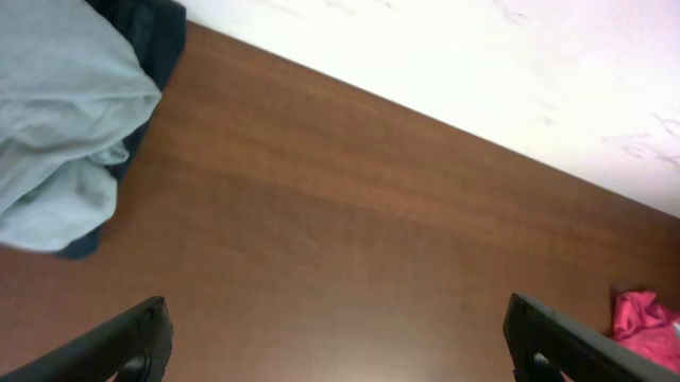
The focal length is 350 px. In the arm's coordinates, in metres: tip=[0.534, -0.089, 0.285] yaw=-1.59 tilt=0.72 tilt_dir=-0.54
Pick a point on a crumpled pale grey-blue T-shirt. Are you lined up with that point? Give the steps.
Crumpled pale grey-blue T-shirt: at (53, 117)
Where the gripper would land, going straight down: (228, 260)
Offset right in the picture ≈ -0.137 m
Offset up in the picture ≈ 0.108 m
Picture right, in the arm's axes = (cos(yaw), sin(yaw)) = (cos(-1.59), sin(-1.59)) = (-0.019, -1.000)
Picture up, in the arm's axes = (-sin(yaw), cos(yaw)) = (1.000, -0.019)
Move = offset right * picture right + offset up * picture up = -0.137 * (-0.019, -1.000) + 0.108 * (1.000, -0.019) = (0.111, 0.135) m
Goal = tip + move = (0.534, -0.089) + (0.111, 0.135) = (0.645, 0.046) m
Length of the move = sqrt(0.111^2 + 0.135^2) = 0.175 m
Lined up (within 0.02 m)? 0.175 >= 0.02, so no
